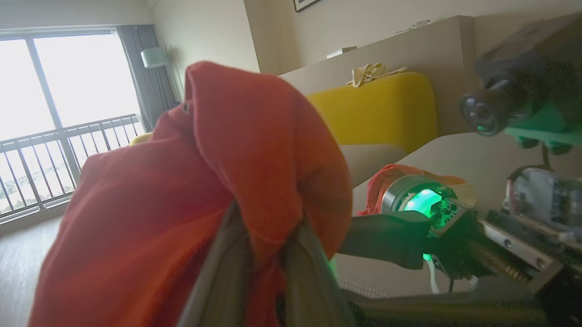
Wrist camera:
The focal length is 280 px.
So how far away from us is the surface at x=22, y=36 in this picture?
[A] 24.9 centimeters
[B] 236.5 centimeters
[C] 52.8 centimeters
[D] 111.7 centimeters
B
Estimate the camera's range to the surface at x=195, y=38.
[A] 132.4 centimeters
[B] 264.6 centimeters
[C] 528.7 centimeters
B
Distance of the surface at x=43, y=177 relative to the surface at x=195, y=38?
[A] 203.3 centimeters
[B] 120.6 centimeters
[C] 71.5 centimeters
A
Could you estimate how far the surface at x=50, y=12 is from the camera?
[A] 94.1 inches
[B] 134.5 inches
A
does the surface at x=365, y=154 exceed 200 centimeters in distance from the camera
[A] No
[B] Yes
A
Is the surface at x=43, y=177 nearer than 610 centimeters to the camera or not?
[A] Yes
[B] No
A
